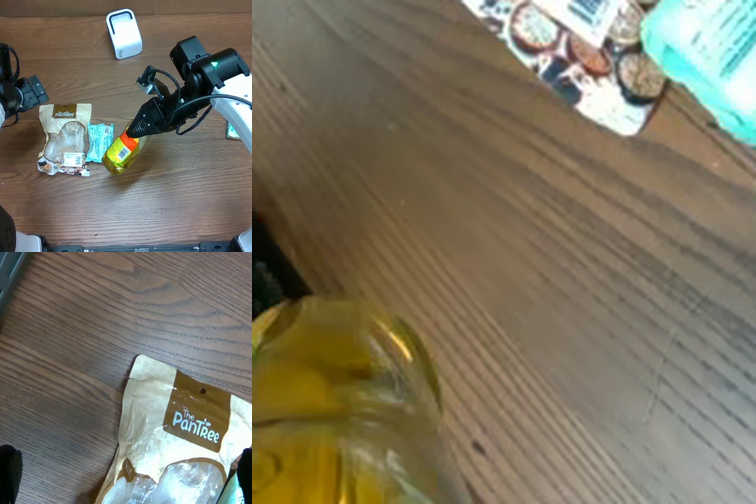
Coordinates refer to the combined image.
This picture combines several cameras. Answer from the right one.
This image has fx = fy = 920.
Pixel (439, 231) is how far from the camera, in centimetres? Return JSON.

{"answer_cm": 41.7}

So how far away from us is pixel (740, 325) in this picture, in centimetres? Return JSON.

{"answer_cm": 32.4}

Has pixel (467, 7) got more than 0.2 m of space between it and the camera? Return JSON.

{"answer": true}

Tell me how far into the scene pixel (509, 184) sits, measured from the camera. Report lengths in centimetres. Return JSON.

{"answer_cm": 38.5}

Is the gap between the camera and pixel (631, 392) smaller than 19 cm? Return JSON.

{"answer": false}

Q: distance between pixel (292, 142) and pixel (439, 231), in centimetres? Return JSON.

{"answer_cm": 12.1}

